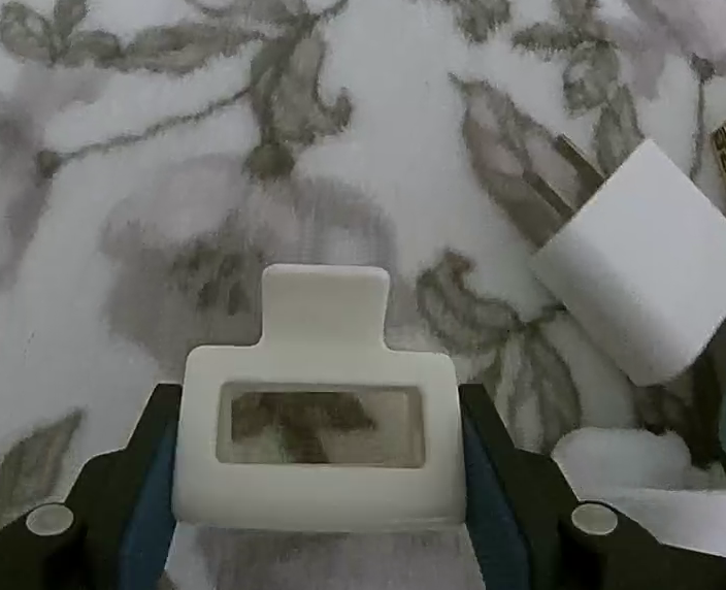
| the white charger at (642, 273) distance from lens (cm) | 12.9 |
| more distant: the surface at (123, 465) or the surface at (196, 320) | surface at (196, 320) |
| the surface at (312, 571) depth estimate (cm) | 13.8 |
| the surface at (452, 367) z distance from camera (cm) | 11.9 |
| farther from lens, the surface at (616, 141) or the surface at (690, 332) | surface at (616, 141) |
